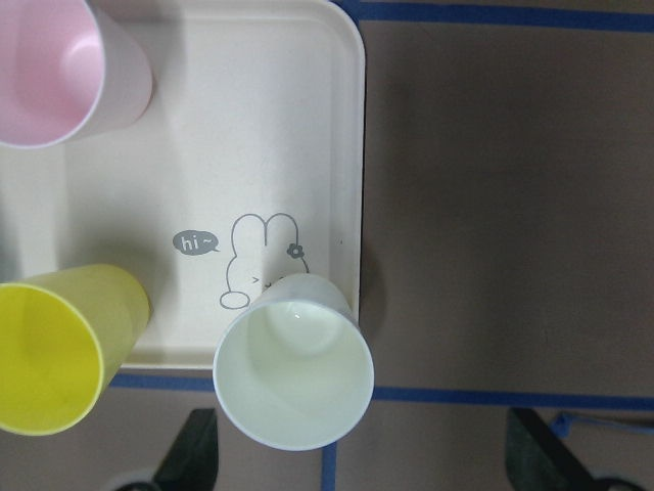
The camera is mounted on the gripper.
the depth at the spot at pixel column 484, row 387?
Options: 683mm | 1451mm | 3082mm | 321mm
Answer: 321mm
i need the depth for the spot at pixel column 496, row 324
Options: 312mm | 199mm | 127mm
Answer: 312mm
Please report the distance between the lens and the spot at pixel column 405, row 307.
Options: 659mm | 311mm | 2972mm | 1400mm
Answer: 311mm
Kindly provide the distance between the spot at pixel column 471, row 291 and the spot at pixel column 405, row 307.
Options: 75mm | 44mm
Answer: 44mm
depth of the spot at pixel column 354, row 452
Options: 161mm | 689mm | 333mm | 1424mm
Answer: 333mm
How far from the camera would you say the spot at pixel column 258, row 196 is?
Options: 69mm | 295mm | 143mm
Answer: 295mm
